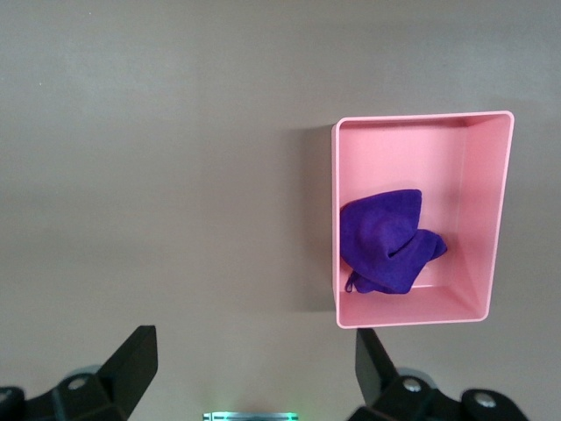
What is the true 3D distance from the spot at pixel [73, 287] to the spot at pixel [532, 323]?
87.8 centimetres
Is the spot at pixel [511, 123] nearer the camera than the spot at pixel [532, 323], or is it the reverse?
the spot at pixel [511, 123]
Is the spot at pixel [265, 102] more than 88 centimetres from where the picture was taken?
no
Tell me the distance between the camera and the spot at pixel [178, 143].
55.3 centimetres
What is the true 3D distance from the spot at pixel [97, 256] to the spot at pixel [511, 123]?
69.2 centimetres
